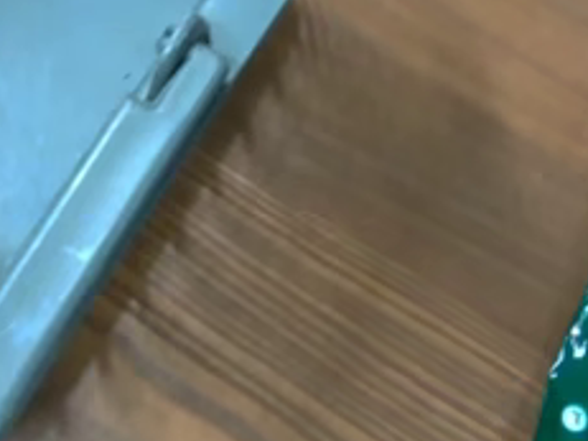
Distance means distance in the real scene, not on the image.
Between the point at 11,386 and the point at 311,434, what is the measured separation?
0.306 m

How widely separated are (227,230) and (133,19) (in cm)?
12.7

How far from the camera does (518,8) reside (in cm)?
54.5

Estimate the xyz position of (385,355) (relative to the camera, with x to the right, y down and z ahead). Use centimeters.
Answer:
(5.1, 7.4, 45.6)

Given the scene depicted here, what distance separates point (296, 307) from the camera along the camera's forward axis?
0.456 metres

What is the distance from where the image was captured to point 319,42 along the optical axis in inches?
20.05

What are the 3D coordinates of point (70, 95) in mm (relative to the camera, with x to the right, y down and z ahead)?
(-116, -66, 437)

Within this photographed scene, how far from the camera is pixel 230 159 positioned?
1.557 ft

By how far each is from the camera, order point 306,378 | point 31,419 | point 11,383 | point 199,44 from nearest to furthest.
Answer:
point 11,383 → point 199,44 → point 31,419 → point 306,378

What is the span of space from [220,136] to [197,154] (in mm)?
17

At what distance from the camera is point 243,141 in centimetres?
47.9

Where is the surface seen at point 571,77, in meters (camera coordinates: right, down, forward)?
(0.185, -0.095, 0.536)

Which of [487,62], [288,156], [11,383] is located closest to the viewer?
[11,383]

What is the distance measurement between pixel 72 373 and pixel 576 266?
0.966ft

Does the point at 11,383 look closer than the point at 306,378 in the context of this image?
Yes

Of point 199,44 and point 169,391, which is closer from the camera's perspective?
point 199,44

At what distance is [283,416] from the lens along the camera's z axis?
0.437 meters

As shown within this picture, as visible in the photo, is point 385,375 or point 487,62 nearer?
point 385,375

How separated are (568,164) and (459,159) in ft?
0.245

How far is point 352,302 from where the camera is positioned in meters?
0.462

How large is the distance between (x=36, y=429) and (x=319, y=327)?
0.151 meters

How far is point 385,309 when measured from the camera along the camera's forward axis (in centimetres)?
46.4

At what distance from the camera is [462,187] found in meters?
0.496
